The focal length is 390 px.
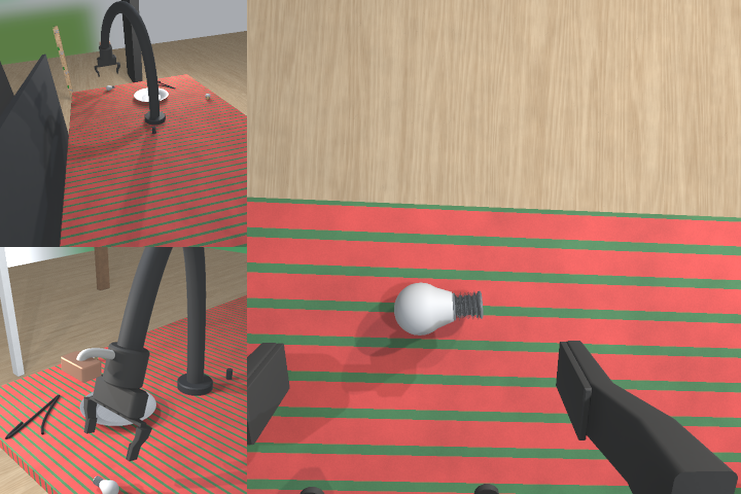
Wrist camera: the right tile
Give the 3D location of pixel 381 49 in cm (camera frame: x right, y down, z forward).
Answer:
(-27.4, -47.8, 92.2)

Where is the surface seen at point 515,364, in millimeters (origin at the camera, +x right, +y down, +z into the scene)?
(13, 74, 244)

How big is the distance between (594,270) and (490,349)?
83mm

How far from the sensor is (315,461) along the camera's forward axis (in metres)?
0.228

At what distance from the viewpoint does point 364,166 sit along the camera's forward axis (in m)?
0.907

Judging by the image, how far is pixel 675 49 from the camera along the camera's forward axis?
1.008 m

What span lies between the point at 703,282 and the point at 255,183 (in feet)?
3.102

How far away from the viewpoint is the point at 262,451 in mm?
224

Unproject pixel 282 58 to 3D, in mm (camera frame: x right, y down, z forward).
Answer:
(-508, -454, 893)

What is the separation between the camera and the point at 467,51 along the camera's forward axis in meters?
0.946

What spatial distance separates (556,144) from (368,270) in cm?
80.7

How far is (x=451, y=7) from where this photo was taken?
0.946 meters

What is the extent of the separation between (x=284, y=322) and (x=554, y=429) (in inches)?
7.10

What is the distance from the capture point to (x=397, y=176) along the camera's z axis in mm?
915

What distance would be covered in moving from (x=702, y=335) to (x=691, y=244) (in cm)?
5.8

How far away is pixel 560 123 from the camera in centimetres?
96.6

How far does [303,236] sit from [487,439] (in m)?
0.170

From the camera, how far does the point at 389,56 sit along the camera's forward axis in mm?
923
